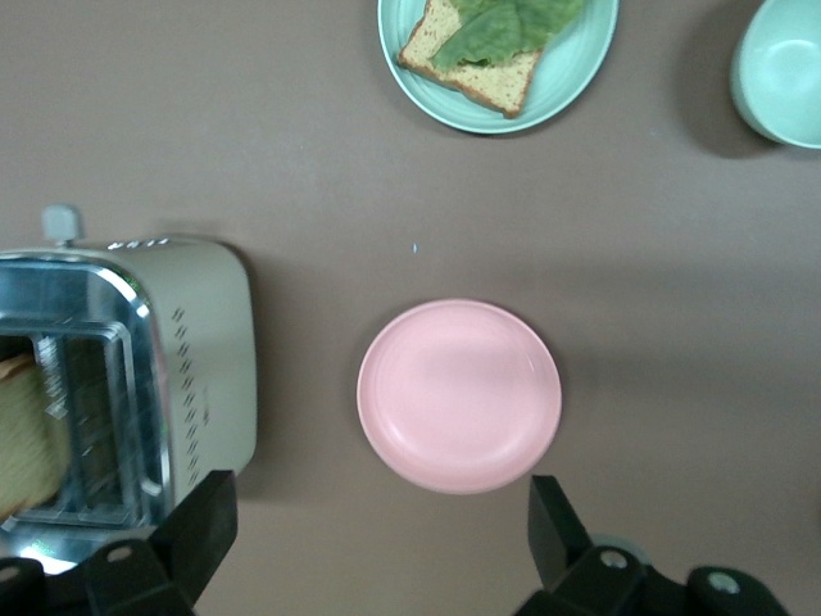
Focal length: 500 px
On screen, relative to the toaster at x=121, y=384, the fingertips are lower.
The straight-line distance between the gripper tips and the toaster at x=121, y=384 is 266 millimetres.
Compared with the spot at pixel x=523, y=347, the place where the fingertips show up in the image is lower.
